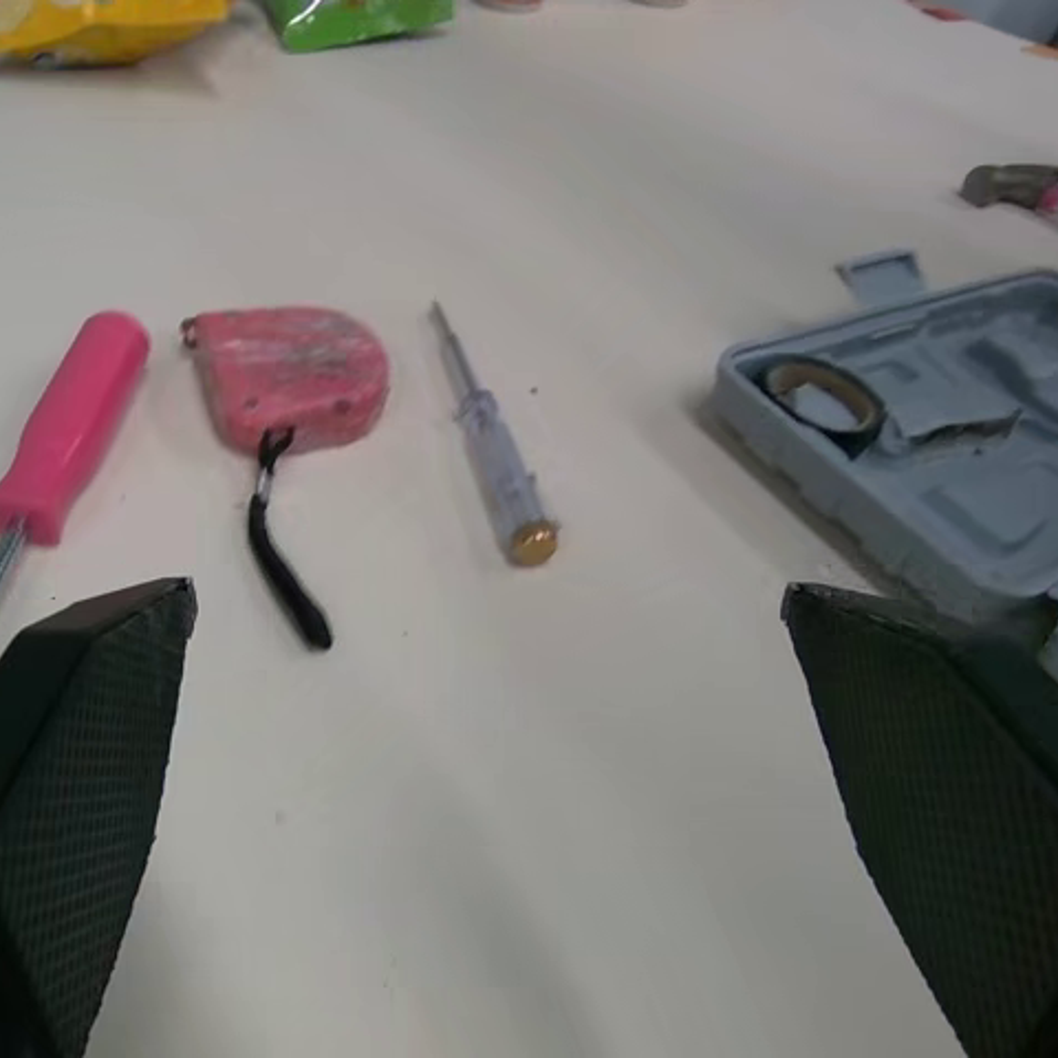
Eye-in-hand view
> Would the scuffed pink plastic tape measure at pixel [67, 435] go between two walls 10 millimetres apart?
No
> please estimate depth for the scuffed pink plastic tape measure at pixel [67, 435]
[mm] Roughly is fine. Don't use digits.
Two hundred twenty-nine millimetres
